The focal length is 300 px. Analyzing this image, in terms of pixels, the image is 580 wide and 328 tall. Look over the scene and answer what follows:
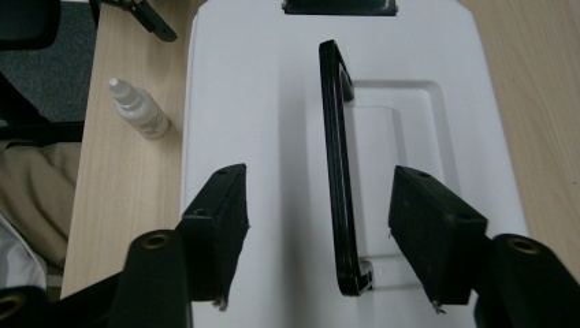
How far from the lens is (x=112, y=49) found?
0.32m

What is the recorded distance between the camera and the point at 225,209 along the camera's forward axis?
74 mm

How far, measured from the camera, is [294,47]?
17.2cm

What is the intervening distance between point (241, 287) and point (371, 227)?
6.8 cm

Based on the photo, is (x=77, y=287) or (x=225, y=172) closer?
(x=225, y=172)

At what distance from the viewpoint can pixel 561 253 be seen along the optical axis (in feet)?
0.98

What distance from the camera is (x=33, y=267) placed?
1.076 feet

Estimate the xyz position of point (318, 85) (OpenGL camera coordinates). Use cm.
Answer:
(1.6, 4.4, -16.5)

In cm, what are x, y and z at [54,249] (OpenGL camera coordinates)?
(-27.7, -10.1, -34.7)

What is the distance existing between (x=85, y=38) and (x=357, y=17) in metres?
1.20

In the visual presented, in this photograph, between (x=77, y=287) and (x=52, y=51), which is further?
(x=52, y=51)

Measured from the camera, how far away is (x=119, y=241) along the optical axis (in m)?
0.27

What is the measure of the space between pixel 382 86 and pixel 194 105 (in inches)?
4.15

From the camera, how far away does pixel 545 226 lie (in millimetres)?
307

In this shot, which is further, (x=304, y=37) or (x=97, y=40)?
(x=97, y=40)

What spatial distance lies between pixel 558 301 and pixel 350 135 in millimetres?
116

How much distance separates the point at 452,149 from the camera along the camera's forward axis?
0.525 ft

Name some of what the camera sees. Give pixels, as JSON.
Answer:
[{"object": "black flat carry handle", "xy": [338, 170]}]
